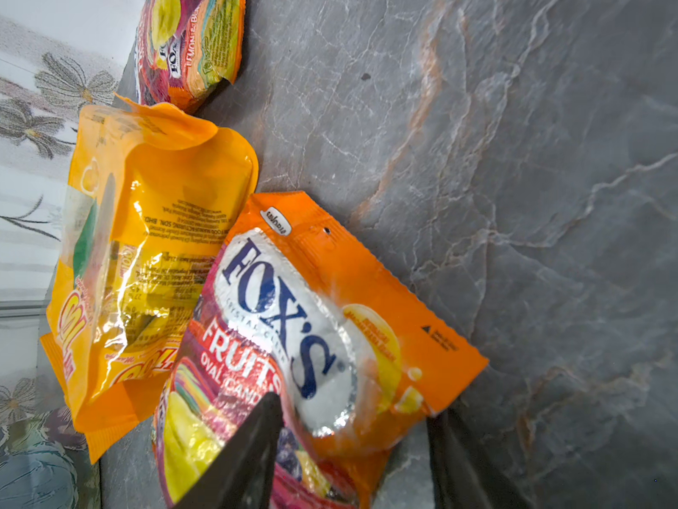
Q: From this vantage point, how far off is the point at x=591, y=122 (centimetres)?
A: The point at x=591, y=122 sits about 7.5 cm away.
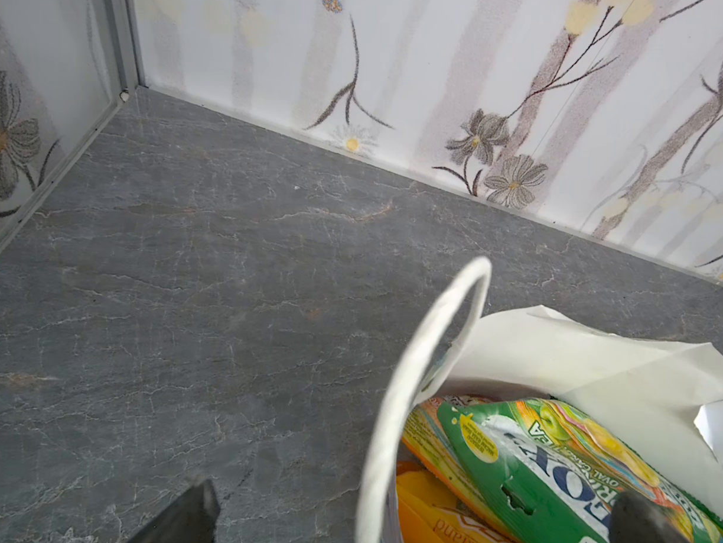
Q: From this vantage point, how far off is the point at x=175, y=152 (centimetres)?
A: The point at x=175, y=152 sits about 53.0 cm away.
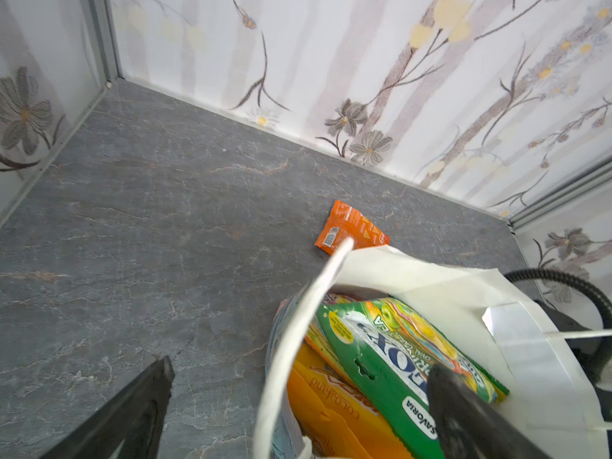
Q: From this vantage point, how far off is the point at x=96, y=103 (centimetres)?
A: The point at x=96, y=103 sits about 45.1 cm away.
